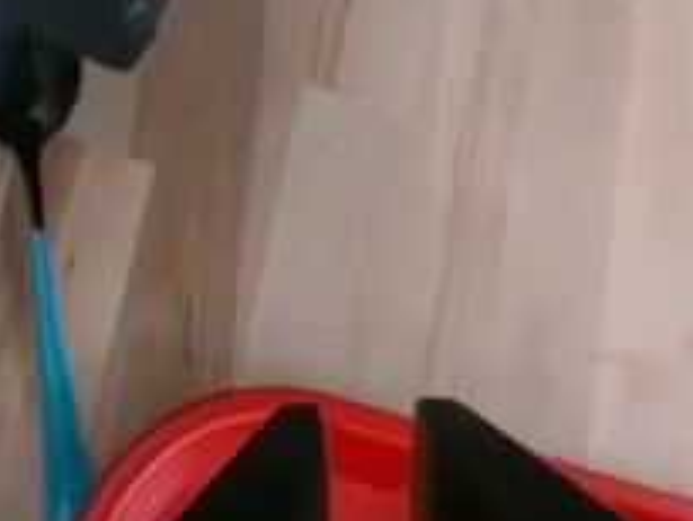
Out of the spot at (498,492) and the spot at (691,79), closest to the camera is the spot at (498,492).
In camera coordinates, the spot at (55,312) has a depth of 34 cm.
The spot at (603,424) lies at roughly 41 cm from the camera.
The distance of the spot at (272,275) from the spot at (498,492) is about 29 cm.
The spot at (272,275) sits 37 cm from the camera.
